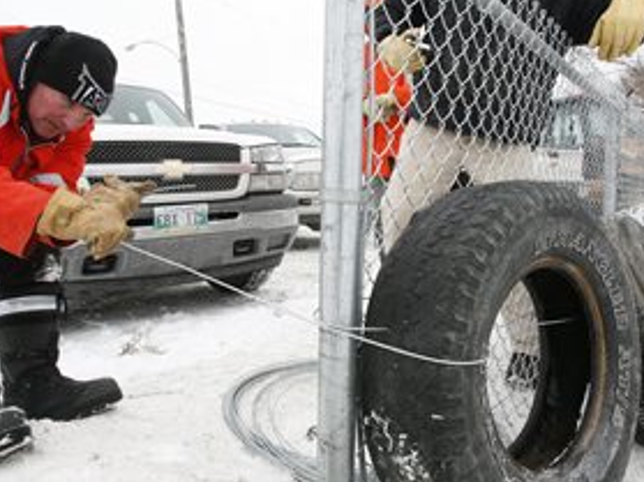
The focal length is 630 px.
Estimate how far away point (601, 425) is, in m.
1.448
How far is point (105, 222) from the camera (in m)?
1.448
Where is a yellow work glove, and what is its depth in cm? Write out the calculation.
Position in the image: (84, 222)
Edges: (45, 211), (130, 236)
Size in the image = √((130 - 45)² + (236 - 211)²) = 89 px
True size ≈ 20.7 cm
Depth = focal length × true size / size in the image = 630 × 20.7 / 89 = 146.5 cm
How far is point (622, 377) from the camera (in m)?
1.495
